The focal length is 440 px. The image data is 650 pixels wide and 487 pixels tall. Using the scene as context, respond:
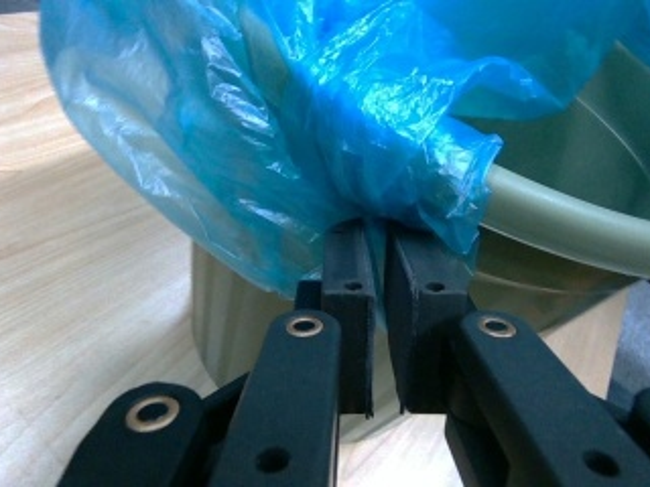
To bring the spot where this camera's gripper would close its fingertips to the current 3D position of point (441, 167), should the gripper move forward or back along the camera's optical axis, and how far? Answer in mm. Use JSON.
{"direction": "back", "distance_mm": 27}

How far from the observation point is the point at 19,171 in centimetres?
29.3

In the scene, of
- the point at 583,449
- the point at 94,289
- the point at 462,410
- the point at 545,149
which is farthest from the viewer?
the point at 94,289

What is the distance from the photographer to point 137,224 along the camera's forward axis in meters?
0.29

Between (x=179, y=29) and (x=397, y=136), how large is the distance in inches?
2.09

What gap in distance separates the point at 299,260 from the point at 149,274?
0.614ft

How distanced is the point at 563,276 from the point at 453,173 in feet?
0.13

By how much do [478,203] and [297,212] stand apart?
0.139ft

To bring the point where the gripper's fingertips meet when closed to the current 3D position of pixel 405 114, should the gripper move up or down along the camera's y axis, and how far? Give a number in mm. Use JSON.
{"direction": "up", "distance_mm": 33}

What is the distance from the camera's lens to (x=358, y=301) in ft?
0.26

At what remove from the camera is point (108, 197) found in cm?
30.2

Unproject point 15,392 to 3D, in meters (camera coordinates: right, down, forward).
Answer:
(-0.147, 0.071, 0.209)

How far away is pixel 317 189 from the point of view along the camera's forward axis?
3.98 inches

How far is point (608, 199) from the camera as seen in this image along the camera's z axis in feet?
0.64

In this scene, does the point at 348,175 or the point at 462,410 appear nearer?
the point at 462,410

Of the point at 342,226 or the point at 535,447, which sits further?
the point at 342,226

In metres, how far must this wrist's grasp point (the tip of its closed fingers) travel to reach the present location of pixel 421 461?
0.18

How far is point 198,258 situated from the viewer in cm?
20.3

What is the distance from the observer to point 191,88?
99 millimetres

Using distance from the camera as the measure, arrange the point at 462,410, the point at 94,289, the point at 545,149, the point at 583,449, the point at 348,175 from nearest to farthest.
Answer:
1. the point at 583,449
2. the point at 462,410
3. the point at 348,175
4. the point at 545,149
5. the point at 94,289

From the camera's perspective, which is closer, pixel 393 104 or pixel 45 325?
pixel 393 104

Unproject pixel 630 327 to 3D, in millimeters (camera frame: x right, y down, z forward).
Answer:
(977, 269, 1380)

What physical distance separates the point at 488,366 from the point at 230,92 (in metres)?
0.07

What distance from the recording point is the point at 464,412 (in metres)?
0.07

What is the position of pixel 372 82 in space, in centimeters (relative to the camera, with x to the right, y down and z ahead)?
(1.0, -3.5, 9.4)

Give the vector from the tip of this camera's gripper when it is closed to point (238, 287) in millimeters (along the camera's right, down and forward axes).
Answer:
(-46, 10, 60)

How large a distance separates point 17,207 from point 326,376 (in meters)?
0.29
